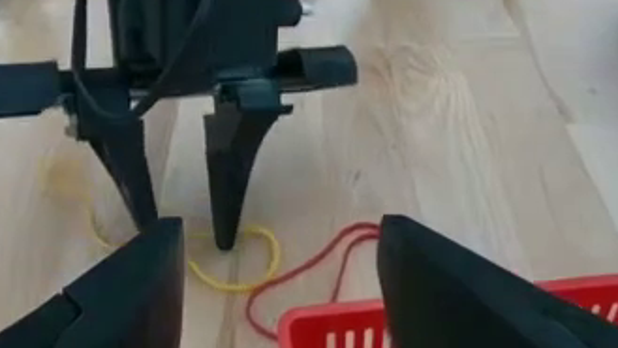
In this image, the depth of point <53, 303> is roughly 0.069 m.
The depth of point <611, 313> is 0.247 m.
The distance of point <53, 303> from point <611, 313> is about 0.230 m.
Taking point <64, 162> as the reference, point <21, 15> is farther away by 0.116 m.
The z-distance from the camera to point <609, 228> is 0.329 m.
